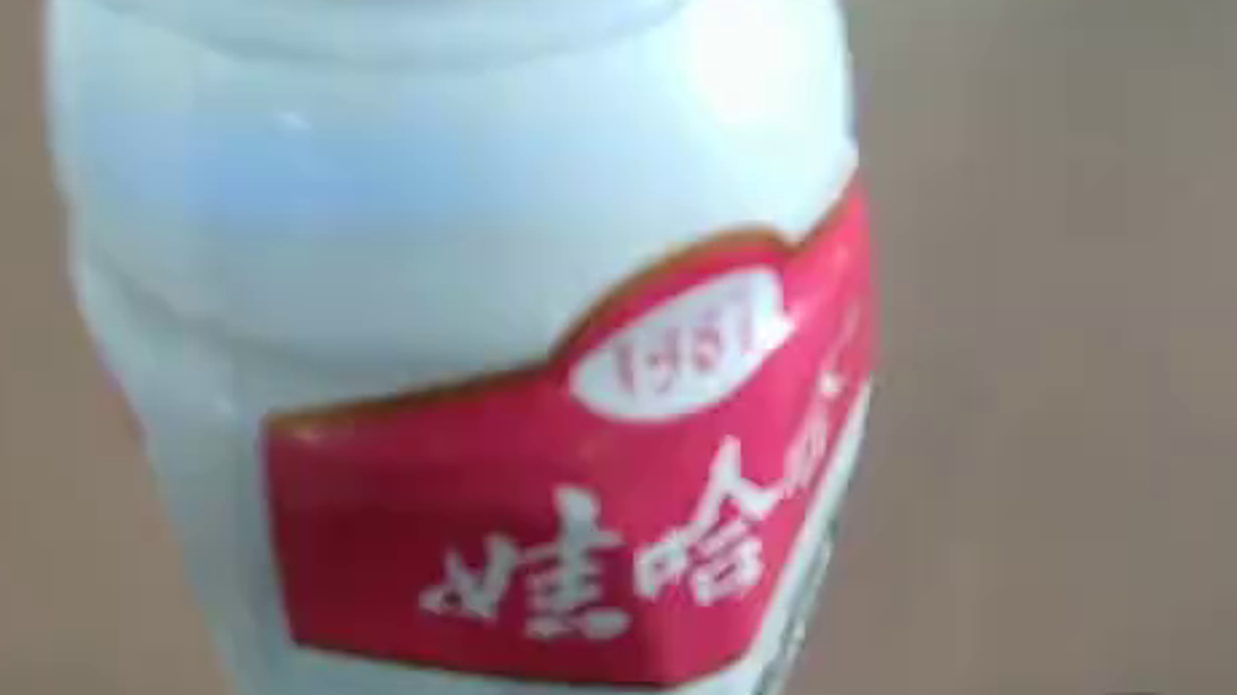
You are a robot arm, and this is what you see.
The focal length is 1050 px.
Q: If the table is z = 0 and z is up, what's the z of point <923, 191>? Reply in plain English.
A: It's 0.0 centimetres up.
